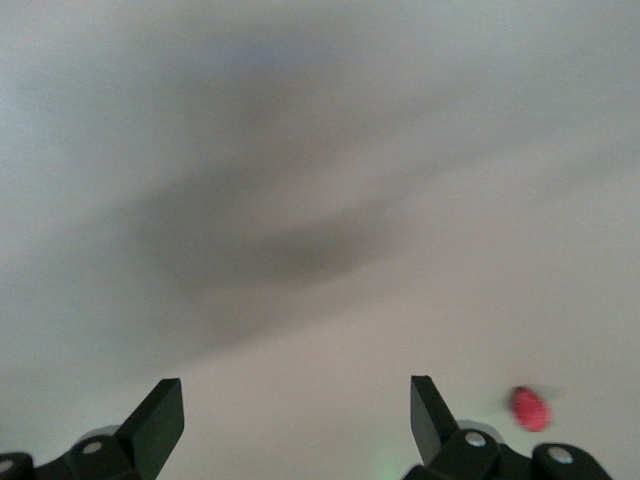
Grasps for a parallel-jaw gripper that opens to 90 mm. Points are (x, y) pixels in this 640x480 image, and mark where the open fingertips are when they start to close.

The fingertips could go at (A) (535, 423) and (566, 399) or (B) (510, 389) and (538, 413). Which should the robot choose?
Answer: B

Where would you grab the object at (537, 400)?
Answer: [[508, 415], [542, 390]]

